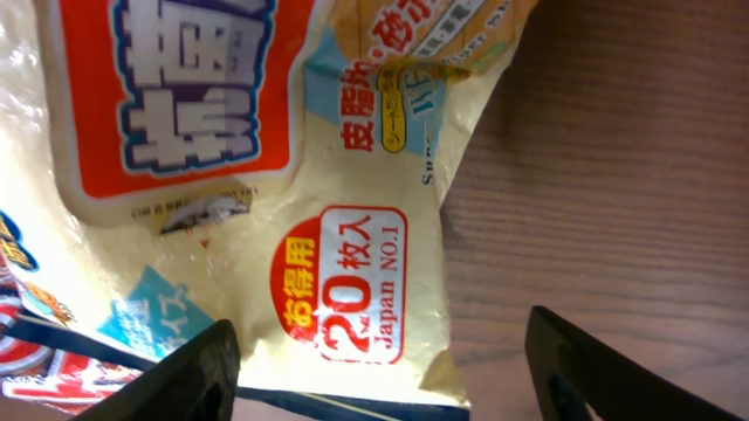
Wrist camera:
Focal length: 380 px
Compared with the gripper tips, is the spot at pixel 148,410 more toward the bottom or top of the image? bottom
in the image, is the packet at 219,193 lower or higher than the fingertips higher
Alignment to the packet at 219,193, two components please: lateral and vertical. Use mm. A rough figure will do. 34 to the left, 39 up
